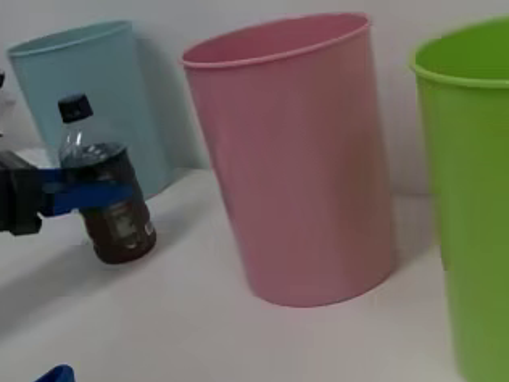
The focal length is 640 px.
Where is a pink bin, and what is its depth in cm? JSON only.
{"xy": [292, 134], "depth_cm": 44.9}
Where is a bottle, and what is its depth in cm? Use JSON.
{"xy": [87, 149], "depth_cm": 61.9}
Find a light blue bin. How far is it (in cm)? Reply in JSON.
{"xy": [103, 62], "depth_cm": 74.2}
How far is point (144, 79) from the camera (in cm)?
82.6
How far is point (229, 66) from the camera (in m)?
0.431
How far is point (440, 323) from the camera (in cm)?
46.2
